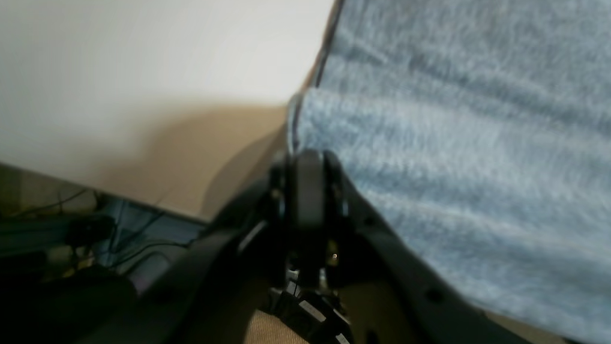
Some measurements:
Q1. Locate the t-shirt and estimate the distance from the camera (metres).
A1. [500, 149], 0.207 m

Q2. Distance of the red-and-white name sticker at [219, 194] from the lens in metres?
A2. This photo doesn't show any red-and-white name sticker.

